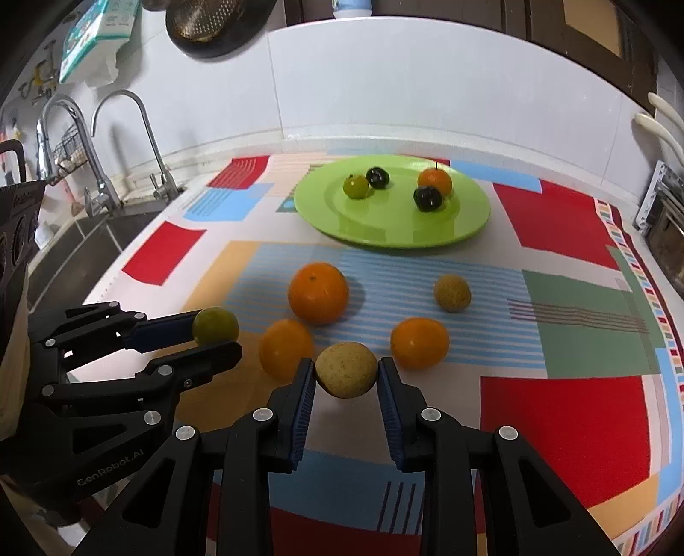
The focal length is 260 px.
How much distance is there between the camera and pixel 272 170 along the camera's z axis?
379mm

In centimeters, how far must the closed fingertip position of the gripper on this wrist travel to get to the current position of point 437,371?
6.2

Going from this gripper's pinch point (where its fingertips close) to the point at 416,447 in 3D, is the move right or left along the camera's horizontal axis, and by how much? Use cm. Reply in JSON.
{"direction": "right", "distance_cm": 2.0}

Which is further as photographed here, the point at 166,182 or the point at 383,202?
the point at 166,182

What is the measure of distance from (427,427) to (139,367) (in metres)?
0.22

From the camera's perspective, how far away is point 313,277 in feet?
0.54

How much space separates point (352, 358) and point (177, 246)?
27.3 centimetres

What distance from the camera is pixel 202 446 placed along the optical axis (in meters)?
0.06

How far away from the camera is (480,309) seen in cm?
18.1

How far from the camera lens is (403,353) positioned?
0.14 metres

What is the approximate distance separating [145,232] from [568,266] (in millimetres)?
562

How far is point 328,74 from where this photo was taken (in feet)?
0.96

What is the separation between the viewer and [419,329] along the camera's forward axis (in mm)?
144

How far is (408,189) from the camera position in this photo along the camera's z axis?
0.975 ft

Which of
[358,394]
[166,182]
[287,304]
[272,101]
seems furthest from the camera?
[166,182]

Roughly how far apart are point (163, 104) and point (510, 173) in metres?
0.67

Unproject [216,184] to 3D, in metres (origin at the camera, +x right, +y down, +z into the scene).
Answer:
(-0.209, -0.176, 0.361)

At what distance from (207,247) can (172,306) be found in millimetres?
83

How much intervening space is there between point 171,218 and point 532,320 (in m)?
0.43

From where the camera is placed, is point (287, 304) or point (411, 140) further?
point (411, 140)

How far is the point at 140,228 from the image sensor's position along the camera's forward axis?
1.227 ft

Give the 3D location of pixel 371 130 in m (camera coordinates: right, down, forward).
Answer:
(0.039, -0.256, 0.353)

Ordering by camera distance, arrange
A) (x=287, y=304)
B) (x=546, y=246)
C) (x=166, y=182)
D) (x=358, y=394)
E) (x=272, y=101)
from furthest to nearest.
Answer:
(x=166, y=182)
(x=272, y=101)
(x=546, y=246)
(x=287, y=304)
(x=358, y=394)

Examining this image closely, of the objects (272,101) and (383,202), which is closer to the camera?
(383,202)

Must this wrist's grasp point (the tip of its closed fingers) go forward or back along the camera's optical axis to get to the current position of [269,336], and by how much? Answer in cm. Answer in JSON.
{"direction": "forward", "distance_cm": 1.8}

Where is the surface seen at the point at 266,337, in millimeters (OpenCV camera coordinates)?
(-46, 25, 148)

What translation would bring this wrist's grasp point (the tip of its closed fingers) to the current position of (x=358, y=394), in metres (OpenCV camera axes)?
(0.004, 0.005, -0.024)
